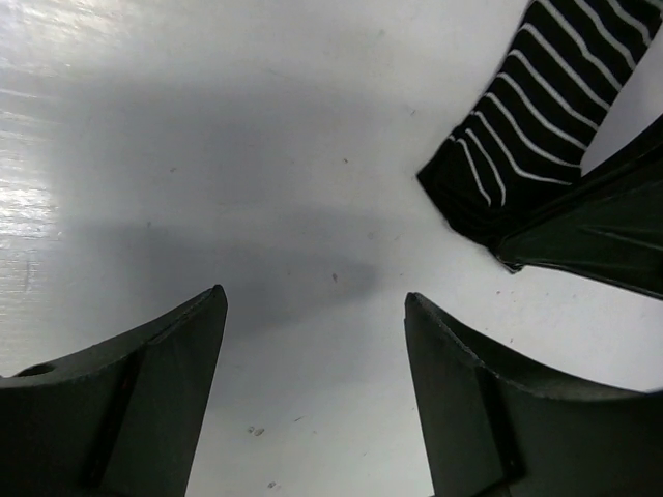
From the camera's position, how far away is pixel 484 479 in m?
0.073

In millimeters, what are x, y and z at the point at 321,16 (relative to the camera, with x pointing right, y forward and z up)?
(-3, 137, 80)

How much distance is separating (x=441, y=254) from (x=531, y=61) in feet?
0.311

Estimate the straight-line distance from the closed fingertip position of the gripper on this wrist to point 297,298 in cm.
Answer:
2.7

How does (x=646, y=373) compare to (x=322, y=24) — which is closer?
(x=322, y=24)

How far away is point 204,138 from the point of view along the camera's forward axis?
5.35 inches

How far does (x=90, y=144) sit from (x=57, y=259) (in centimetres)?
3.9

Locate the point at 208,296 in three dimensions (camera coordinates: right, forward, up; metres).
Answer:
(-0.040, 0.133, -0.015)

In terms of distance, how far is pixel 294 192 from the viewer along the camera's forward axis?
156 mm

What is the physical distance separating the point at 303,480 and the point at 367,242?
0.454 feet

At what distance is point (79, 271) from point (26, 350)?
0.033 m

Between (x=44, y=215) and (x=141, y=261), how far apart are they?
32 mm

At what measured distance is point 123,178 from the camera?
0.130 m

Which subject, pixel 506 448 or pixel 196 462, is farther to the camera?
pixel 196 462

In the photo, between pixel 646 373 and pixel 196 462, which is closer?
pixel 196 462

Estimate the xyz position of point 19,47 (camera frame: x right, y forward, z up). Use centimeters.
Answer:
(-8.4, 10.8, 5.5)

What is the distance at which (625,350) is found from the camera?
324 mm

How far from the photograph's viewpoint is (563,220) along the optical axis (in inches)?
6.98

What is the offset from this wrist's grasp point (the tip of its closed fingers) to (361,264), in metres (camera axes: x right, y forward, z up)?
(0.020, 0.033, 0.012)

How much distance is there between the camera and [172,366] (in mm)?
101

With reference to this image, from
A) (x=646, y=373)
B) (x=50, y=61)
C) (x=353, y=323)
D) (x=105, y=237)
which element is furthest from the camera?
(x=646, y=373)

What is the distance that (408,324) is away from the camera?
141 millimetres

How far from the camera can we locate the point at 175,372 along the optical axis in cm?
10.3

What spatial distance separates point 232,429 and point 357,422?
70mm

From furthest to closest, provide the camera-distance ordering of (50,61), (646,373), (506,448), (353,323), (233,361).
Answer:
(646,373), (353,323), (233,361), (50,61), (506,448)

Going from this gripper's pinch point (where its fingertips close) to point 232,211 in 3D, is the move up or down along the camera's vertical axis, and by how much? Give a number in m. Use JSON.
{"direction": "up", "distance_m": 0.032}

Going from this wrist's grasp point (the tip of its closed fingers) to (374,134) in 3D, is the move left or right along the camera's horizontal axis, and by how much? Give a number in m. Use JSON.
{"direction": "right", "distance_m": 0.024}
